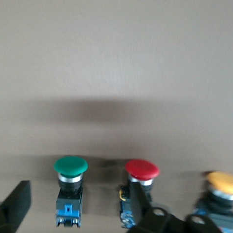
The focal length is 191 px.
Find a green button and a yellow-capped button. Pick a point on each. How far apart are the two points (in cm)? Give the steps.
Green button: at (70, 190), depth ≈ 22.1 cm
Yellow-capped button: at (227, 190), depth ≈ 21.8 cm
Gap in the image plane ≈ 18.1 cm
Depth gap = 22.1 − 21.8 = 0.3 cm
Straight-line distance = √(gap in the image plane² + depth gap²) = √(18.1² + 0.3²) = 18.1 cm
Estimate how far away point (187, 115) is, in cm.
23.2
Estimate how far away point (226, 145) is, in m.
0.235
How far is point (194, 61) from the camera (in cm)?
22.2
